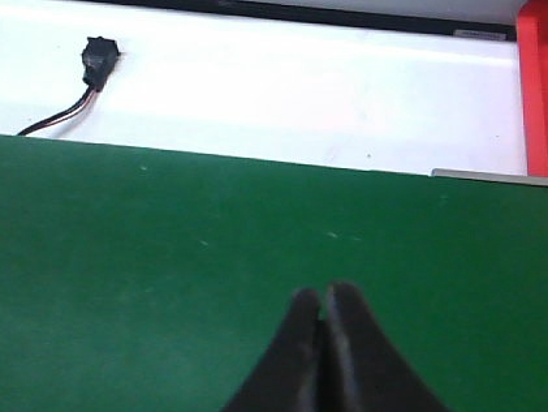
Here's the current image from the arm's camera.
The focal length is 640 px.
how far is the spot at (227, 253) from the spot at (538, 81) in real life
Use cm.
Looks like 23.9 cm.
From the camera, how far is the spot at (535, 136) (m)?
Looks like 0.384 m.
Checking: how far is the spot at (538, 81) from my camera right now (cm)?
About 40.6 cm from the camera.
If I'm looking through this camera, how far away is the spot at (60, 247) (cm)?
32.0 cm, roughly.
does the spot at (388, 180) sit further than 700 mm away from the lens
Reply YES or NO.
NO.
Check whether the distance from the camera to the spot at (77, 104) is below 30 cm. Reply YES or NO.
NO.
